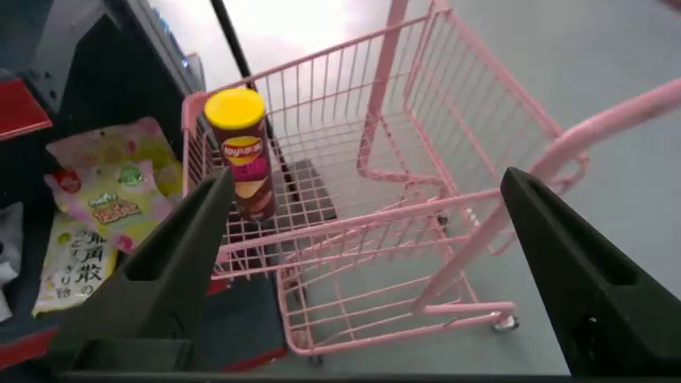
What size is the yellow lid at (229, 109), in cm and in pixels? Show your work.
Real span ≈ 6.9 cm
Endpoints: (204, 109), (264, 109)
Span in the image = 264 − 204 = 60 px
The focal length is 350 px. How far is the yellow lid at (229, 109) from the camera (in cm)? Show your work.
Depth = focal length × real span / span in the image = 350 × 6.9 / 60 = 40.2 cm
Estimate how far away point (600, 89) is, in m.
1.527
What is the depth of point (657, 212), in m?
1.167
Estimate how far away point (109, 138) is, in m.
0.583
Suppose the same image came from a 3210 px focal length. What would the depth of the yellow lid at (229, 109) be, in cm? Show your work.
Depth = focal length × real span / span in the image = 3210 × 6.9 / 60 = 369.1 cm
